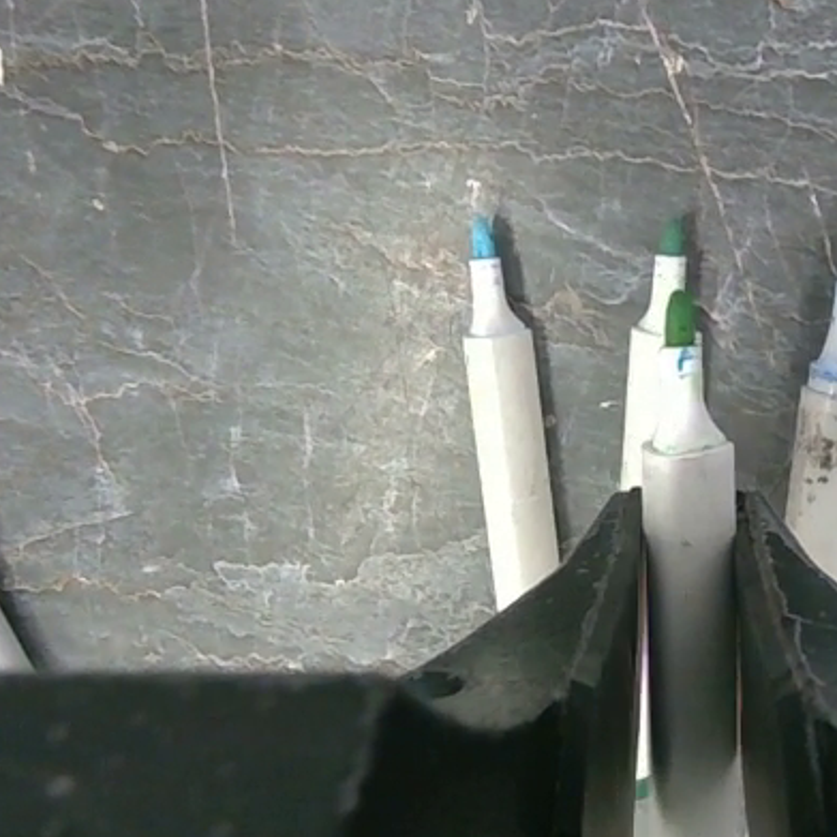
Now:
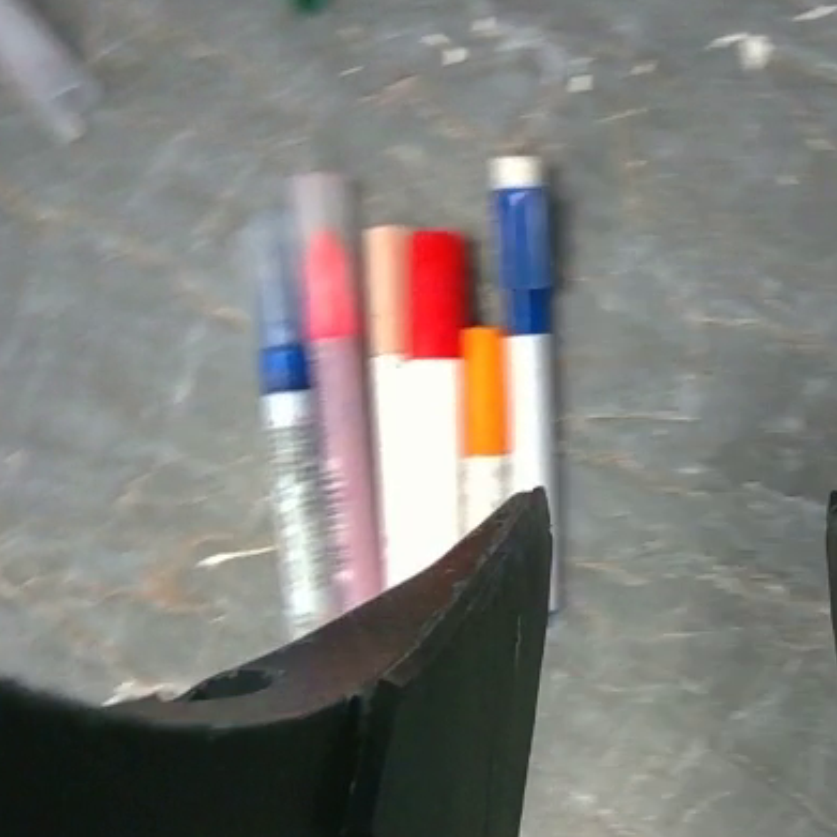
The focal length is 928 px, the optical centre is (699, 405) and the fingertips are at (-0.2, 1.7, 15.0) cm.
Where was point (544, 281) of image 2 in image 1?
out of view
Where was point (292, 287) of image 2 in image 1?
out of view
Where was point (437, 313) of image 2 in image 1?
out of view
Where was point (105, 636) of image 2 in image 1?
out of view
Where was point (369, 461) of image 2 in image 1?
out of view
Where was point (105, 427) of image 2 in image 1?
out of view
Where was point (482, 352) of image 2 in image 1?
out of view
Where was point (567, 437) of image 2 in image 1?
[11, 573]
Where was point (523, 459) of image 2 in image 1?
out of view
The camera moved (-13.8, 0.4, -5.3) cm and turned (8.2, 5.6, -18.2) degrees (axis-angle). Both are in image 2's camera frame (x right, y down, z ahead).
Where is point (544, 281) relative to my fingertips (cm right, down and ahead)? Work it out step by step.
In image 1: out of view, so can't triangulate
Depth ≈ 21.4 cm
Right of the camera = (x − centre x) × depth / focal length = (544 − 699) × 21.4 / 928 = -3.6 cm
Down from the camera = (y − centre y) × depth / focal length = (281 − 405) × 21.4 / 928 = -2.9 cm
Offset = (right, down, depth) − fingertips = (-3.6, -2.9, 21.4) − (-0.2, 1.7, 15.0) = (-3.4, -4.6, 6.4) cm
Between the fingers? no
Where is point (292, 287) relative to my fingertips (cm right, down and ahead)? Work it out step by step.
In image 1: out of view, so can't triangulate
Depth ≈ 22.0 cm
Right of the camera = (x − centre x) × depth / focal length = (292 − 699) × 22.0 / 928 = -9.6 cm
Down from the camera = (y − centre y) × depth / focal length = (287 − 405) × 22.0 / 928 = -2.8 cm
Offset = (right, down, depth) − fingertips = (-9.6, -2.8, 22.0) − (-0.2, 1.7, 15.0) = (-9.4, -4.5, 7.0) cm
Between the fingers? no
